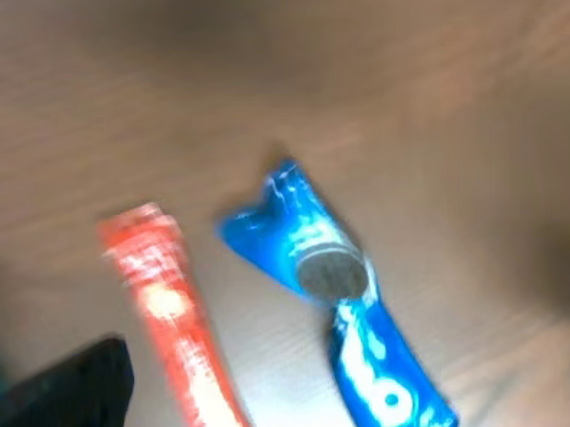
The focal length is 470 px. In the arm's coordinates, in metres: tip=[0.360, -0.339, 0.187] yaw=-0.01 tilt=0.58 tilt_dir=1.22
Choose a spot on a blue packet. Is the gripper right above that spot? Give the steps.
Blue packet: pixel (283, 232)
Spot straight below the gripper: (284, 284)
Error right in the picture ≈ -0.001 m
Error up in the picture ≈ 0.029 m
Picture right, in the arm's axes = (cos(yaw), sin(yaw)) = (cos(-0.01), sin(-0.01)) = (1.000, -0.010)
Picture up, in the arm's axes = (-sin(yaw), cos(yaw)) = (0.010, 1.000)
Move = error right · picture right + error up · picture up = -0.001 · (1.000, -0.010) + 0.029 · (0.010, 1.000) = (-0.001, 0.029) m
New position = tip + move = (0.360, -0.339) + (-0.001, 0.029) = (0.359, -0.310) m
Length of the move = √((-0.001)² + 0.029²) = 0.029 m
Lined up (within 0.02 m)? 0.029 ≥ 0.02, so no
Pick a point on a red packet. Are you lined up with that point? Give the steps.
Red packet: pixel (142, 235)
Spot straight below the gripper: (284, 284)
Error right in the picture ≈ -0.081 m
Error up in the picture ≈ 0.026 m
Picture right, in the arm's axes = (cos(yaw), sin(yaw)) = (cos(-0.01), sin(-0.01)) = (1.000, -0.010)
Picture up, in the arm's axes = (-sin(yaw), cos(yaw)) = (0.010, 1.000)
Move = error right · picture right + error up · picture up = -0.081 · (1.000, -0.010) + 0.026 · (0.010, 1.000) = (-0.081, 0.027) m
New position = tip + move = (0.360, -0.339) + (-0.081, 0.027) = (0.279, -0.312) m
Length of the move = √((-0.081)² + 0.027²) = 0.085 m
Lined up (within 0.02 m)? 0.085 ≥ 0.02, so no
